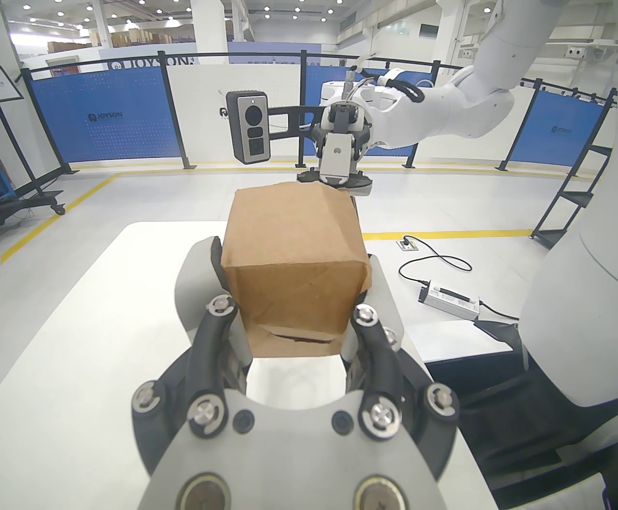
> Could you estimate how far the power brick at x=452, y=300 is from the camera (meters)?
1.14 m
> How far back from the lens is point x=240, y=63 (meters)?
2.34 m
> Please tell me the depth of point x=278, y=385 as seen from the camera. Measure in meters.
0.31 m
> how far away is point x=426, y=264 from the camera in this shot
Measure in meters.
1.48 m
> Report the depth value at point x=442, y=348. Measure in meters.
0.62 m
